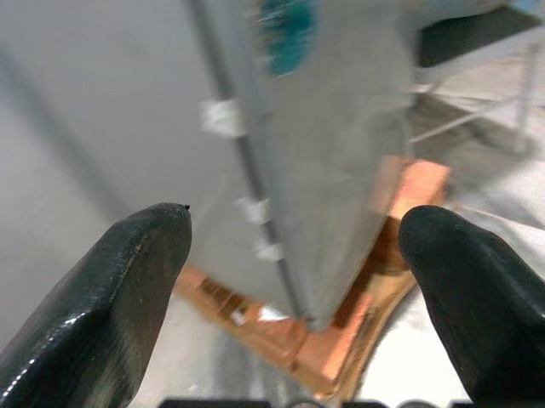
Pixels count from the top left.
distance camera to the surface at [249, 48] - 0.25 m
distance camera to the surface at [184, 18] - 0.24 m
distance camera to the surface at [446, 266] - 0.08 m
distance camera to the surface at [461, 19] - 0.87 m
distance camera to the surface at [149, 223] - 0.08 m
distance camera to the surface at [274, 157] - 0.32 m
